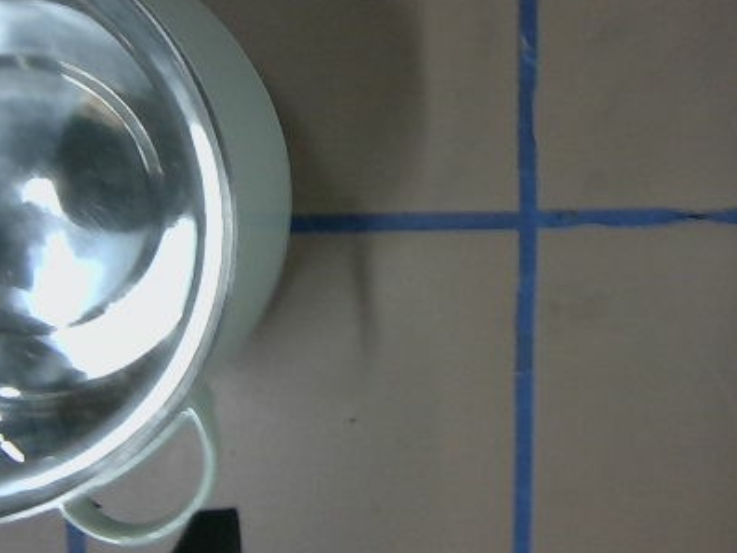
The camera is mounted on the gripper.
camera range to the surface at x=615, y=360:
0.460 meters
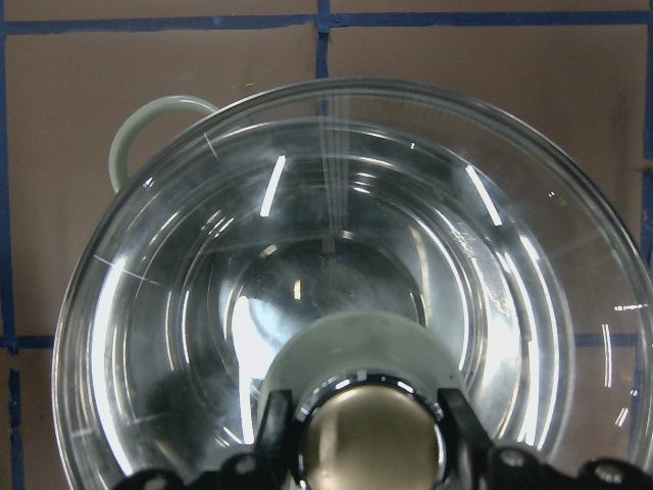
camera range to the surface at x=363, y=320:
0.172 meters
